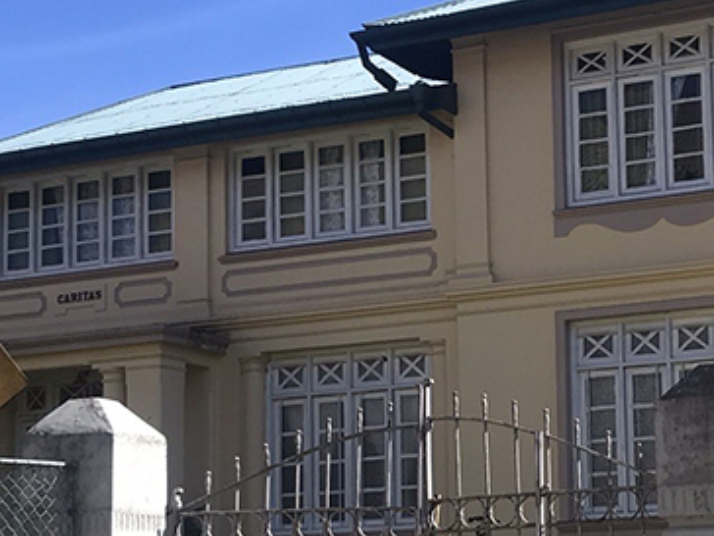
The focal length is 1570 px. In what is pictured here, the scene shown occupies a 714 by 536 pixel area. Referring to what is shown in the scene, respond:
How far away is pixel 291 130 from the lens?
18787 millimetres

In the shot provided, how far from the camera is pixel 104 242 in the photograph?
20143 mm

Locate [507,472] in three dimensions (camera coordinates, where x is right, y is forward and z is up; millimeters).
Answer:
(1578, 16525, -2159)

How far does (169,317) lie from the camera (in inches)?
763

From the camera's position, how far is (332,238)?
18.5m

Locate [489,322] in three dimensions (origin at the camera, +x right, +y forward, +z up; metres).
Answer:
(1.43, 17.05, -0.59)

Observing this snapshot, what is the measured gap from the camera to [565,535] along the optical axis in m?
16.1

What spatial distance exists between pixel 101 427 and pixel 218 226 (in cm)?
1028

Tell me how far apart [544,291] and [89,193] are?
260 inches

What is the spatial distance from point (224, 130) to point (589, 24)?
4.65m

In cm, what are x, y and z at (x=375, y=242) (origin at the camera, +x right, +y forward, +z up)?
(22, 1820, 29)

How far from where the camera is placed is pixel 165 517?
31.8ft

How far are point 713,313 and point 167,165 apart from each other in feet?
24.1

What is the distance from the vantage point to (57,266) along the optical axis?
2046 cm

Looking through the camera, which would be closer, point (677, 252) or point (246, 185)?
point (677, 252)

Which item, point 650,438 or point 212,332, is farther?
point 212,332

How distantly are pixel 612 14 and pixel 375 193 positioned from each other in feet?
11.8

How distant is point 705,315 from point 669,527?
8517 mm

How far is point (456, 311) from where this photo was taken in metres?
17.4

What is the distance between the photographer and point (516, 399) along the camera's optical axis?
16624 millimetres
